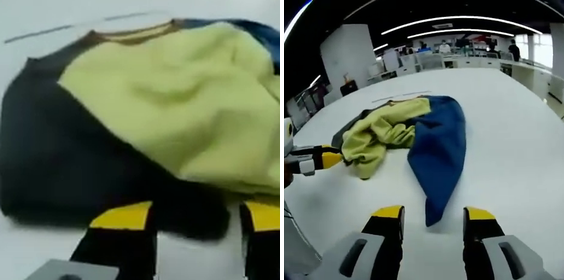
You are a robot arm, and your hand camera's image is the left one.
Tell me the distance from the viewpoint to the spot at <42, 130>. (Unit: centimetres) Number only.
19.0
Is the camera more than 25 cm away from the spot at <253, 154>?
nope
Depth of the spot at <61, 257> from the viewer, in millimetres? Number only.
134
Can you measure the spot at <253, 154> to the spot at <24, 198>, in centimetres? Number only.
13.9
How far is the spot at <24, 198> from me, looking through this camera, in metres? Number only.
0.152
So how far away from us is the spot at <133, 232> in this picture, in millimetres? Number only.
97
